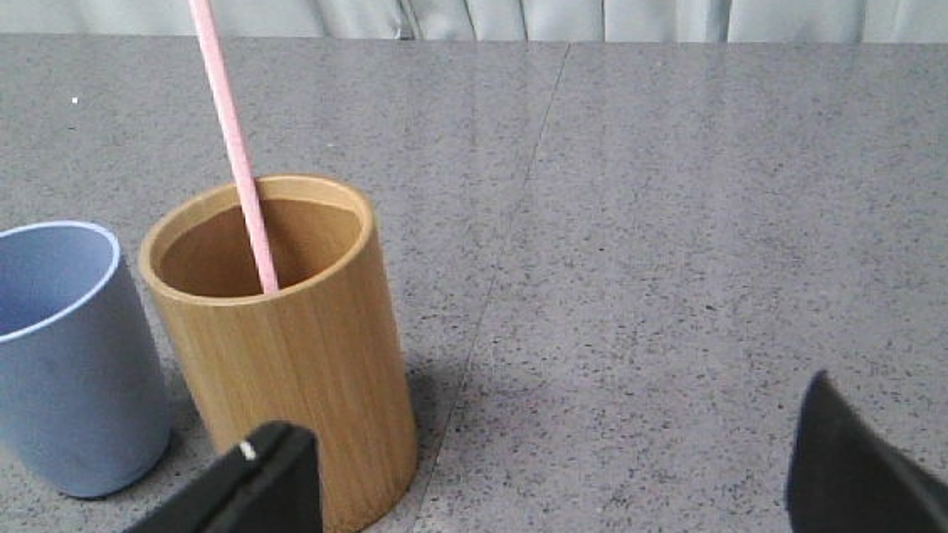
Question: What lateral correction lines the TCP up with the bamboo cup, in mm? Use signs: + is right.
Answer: -83

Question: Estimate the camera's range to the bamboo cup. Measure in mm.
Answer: 286

